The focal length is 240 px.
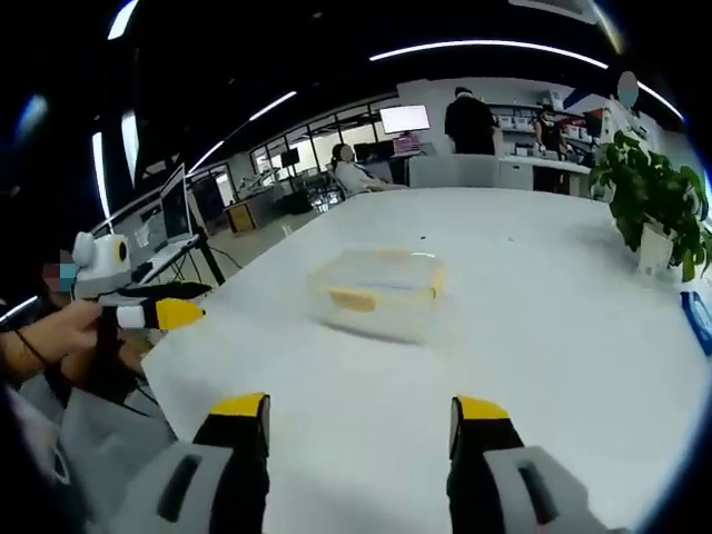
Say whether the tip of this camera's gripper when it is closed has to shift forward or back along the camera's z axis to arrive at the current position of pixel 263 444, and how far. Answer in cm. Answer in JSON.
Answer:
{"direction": "back", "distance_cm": 5.6}

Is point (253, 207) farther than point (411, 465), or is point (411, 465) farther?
point (253, 207)

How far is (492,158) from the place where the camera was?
2.632 feet

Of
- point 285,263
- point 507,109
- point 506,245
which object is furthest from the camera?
point 507,109

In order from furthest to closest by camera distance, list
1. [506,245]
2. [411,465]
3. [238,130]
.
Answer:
[238,130], [506,245], [411,465]

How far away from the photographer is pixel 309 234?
74.3 cm

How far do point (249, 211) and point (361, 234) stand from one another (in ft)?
13.404

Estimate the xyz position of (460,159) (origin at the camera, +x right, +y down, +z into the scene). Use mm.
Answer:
(464, -559, 884)

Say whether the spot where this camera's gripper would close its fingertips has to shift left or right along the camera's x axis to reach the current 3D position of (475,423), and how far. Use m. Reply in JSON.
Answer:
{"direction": "right", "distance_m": 0.036}

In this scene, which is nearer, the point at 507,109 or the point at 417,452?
the point at 417,452

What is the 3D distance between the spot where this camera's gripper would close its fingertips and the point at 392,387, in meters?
0.119

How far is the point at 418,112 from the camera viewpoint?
2.207 meters

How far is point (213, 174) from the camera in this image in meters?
4.688

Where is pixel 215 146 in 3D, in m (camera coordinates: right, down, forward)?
(-3.244, -3.107, 3.921)

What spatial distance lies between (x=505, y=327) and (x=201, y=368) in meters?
0.462

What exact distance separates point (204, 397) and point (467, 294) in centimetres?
42.2

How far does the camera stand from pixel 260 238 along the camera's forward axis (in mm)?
3424

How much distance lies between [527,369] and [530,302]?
0.393 feet

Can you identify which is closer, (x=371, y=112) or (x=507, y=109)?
(x=507, y=109)

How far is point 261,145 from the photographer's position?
16.094ft

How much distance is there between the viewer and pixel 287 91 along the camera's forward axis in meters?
3.018

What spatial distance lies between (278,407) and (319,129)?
5.684 meters

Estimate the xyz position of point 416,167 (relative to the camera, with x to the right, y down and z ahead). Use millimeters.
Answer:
(283, -556, 1006)

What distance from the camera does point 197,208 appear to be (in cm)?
457.8

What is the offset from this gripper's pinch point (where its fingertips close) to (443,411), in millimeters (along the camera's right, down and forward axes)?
(71, 69, 63)

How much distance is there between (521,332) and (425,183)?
37.94 inches

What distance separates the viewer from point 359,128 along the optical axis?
427.5 centimetres
